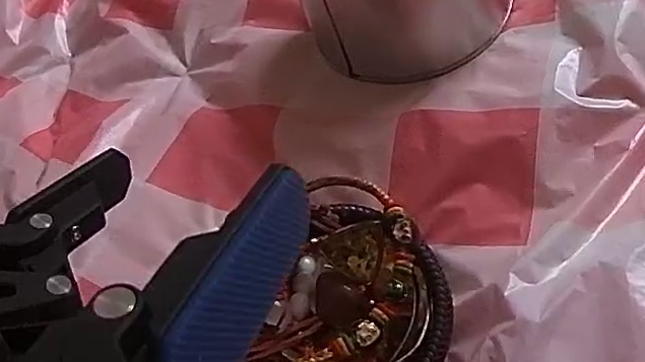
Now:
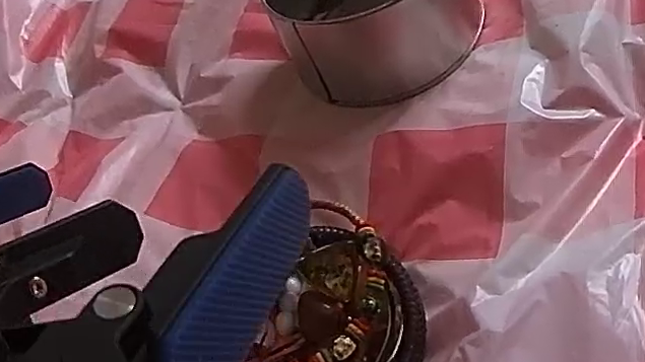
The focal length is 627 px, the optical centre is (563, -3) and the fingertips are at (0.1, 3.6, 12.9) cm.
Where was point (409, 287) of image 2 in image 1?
[438, 272]
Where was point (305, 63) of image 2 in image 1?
[327, 34]
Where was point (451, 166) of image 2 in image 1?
[480, 149]
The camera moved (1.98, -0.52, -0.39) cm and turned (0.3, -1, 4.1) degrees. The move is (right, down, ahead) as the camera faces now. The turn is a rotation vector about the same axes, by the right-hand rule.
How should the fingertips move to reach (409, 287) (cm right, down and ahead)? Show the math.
Same point in image 1: (438, 272)
Lens distortion: too large to triangulate
Estimated depth ≈ 17.9 cm
Right of the camera ≈ -4.9 cm
Down from the camera ≈ 9.2 cm
Offset = (right, down, depth) - fingertips = (-4.9, 9.2, 17.9) - (0.1, 3.6, 12.9) = (-5.0, 5.6, 5.0) cm
Between the fingers? no
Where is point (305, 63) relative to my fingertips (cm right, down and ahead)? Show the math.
Same point in image 1: (327, 34)
Lens distortion: too large to triangulate
Estimated depth ≈ 26.3 cm
Right of the camera ≈ -11.6 cm
Down from the camera ≈ 3.0 cm
Offset = (right, down, depth) - fingertips = (-11.6, 3.0, 26.3) - (0.1, 3.6, 12.9) = (-11.7, -0.6, 13.4) cm
Between the fingers? no
